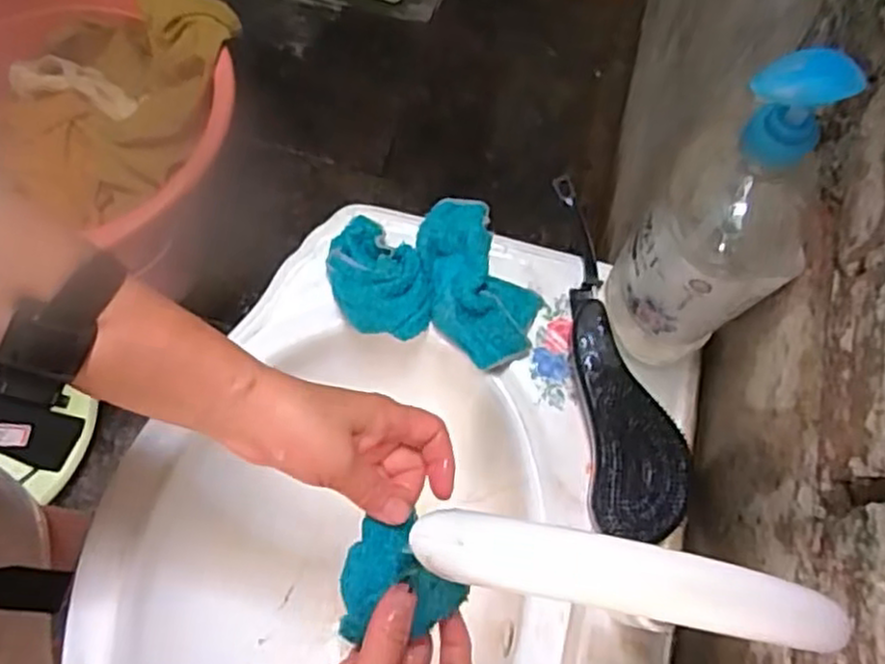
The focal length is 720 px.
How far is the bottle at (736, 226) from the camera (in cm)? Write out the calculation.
Endpoints: (843, 50), (645, 364)
Real size ≈ 23.7 cm
Size in pixels = √((843 - 645)² + (364 - 50)²) = 371 px
Depth = focal length × real size / size in pixels = 720 × 23.7 / 371 = 46.0 cm
